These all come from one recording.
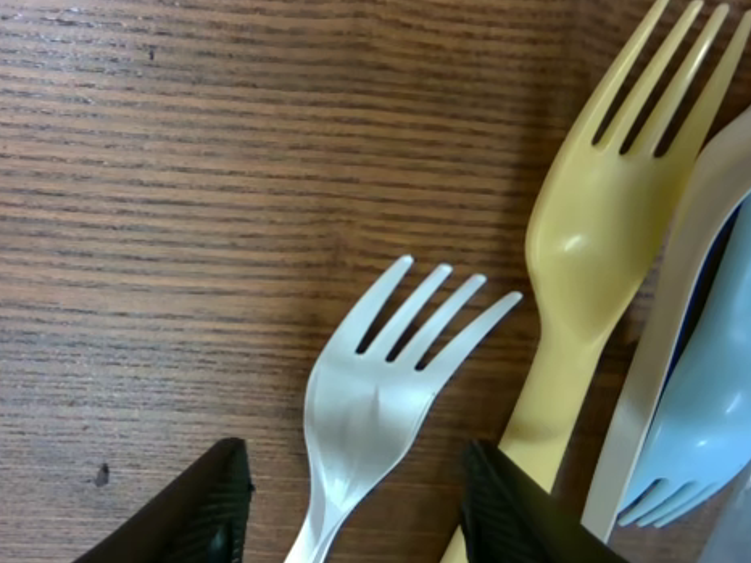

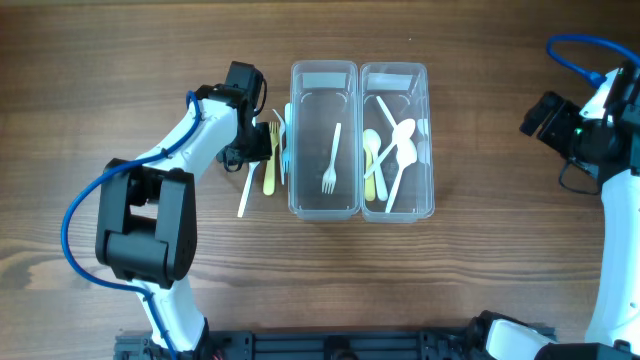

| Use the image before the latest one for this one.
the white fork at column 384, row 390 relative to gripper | Right: 0.6 cm, up: 0.3 cm, forward: 1.7 cm |
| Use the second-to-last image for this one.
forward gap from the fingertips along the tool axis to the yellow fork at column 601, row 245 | 2.0 cm |
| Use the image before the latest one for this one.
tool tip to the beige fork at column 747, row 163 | 8.6 cm |
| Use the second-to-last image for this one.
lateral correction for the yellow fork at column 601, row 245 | Right |
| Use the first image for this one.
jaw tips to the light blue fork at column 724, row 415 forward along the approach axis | 1.4 cm |
